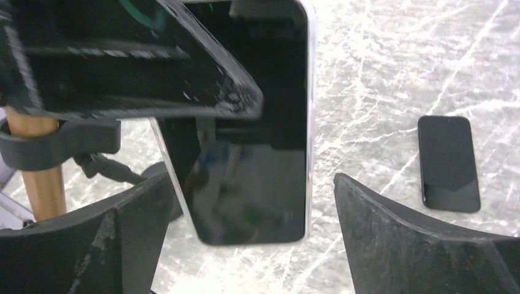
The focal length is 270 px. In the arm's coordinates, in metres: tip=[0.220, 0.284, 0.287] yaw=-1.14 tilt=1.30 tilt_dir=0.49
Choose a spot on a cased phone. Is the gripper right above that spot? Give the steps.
Cased phone: pixel (239, 160)
Where the gripper would land: (254, 179)
Gap right in the picture ≈ -0.002 m
Gap up in the picture ≈ 0.003 m
Picture right, in the arm's axes = (cos(yaw), sin(yaw)) = (cos(-1.14), sin(-1.14)) = (0.418, -0.909)
Picture up, in the arm's axes = (-sin(yaw), cos(yaw)) = (0.909, 0.418)
Move = gap right × picture right + gap up × picture up = -0.002 × (0.418, -0.909) + 0.003 × (0.909, 0.418) = (0.002, 0.003) m
Target = tip + move = (0.220, 0.284) + (0.002, 0.003) = (0.222, 0.287) m
Length of the move = √(0.002² + 0.003²) = 0.004 m
Lined up (within 0.02 m)? 0.004 < 0.02, so yes
